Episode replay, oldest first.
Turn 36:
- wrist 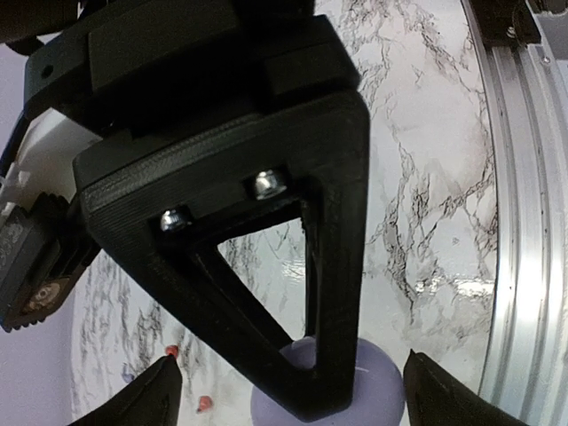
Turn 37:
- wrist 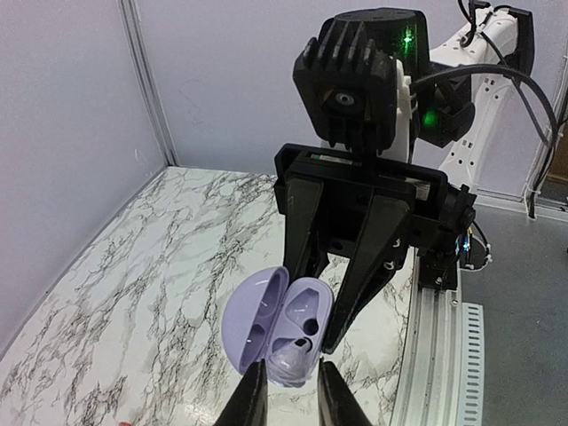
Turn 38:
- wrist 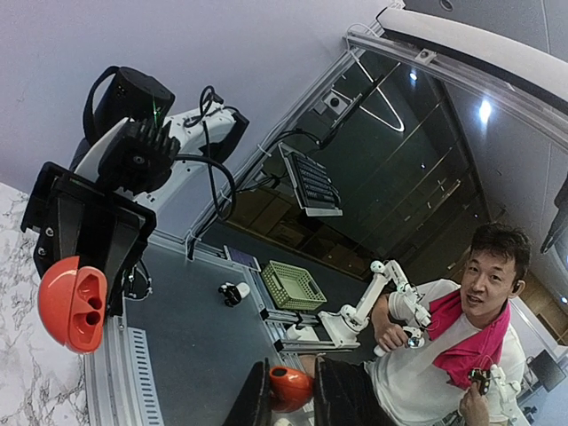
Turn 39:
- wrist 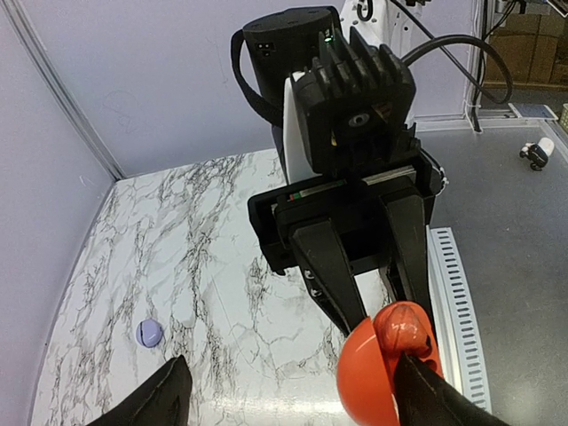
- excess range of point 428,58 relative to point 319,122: 45.1 cm
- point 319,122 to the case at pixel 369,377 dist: 8.0 cm
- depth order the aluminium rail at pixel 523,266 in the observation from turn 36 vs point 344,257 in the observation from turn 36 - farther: the aluminium rail at pixel 523,266 in the observation from turn 36
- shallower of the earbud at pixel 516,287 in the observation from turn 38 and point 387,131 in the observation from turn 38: the earbud at pixel 516,287 in the observation from turn 38
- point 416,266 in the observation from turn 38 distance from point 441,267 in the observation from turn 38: 48.3 cm
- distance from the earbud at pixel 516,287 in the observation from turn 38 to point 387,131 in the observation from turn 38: 282.4 cm
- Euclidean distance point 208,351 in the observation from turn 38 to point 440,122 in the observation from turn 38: 378.1 cm
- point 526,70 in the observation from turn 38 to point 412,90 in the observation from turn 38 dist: 311.1 cm
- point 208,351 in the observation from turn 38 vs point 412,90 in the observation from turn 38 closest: point 208,351 in the observation from turn 38
